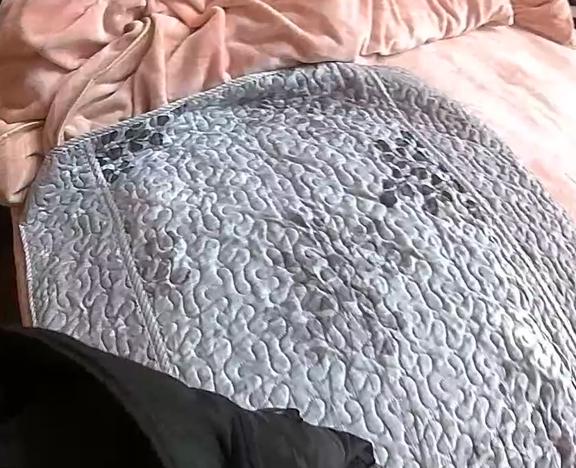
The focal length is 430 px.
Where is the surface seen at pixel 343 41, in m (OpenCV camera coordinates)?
(0.103, -0.320, 0.655)

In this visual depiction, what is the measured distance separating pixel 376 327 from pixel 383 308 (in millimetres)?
26

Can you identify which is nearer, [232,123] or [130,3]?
[130,3]

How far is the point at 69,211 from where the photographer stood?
1.947 ft

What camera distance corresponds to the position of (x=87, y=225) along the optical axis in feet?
1.888

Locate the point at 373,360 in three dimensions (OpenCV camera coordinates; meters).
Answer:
(0.095, 0.130, 0.438)

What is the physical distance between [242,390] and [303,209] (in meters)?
0.245

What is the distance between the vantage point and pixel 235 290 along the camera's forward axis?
1.615 feet

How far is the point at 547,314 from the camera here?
476mm

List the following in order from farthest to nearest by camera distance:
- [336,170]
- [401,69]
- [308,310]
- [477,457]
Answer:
[401,69]
[336,170]
[308,310]
[477,457]

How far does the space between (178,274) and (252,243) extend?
0.100 m

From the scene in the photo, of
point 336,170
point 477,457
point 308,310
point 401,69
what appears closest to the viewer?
point 477,457

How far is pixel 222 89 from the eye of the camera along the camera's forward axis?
2.094 feet

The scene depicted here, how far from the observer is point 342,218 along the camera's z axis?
1.804ft

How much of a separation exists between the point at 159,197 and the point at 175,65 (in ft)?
0.678

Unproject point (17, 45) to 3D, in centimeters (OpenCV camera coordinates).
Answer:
(-36.1, -30.0, 49.0)

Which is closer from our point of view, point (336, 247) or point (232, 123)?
point (336, 247)

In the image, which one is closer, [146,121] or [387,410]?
[387,410]

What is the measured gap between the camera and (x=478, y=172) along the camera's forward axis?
0.611 meters

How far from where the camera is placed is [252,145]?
0.636 m

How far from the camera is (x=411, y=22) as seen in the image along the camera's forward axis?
77.4 cm

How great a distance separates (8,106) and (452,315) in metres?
0.701

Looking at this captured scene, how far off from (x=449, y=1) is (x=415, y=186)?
0.560m
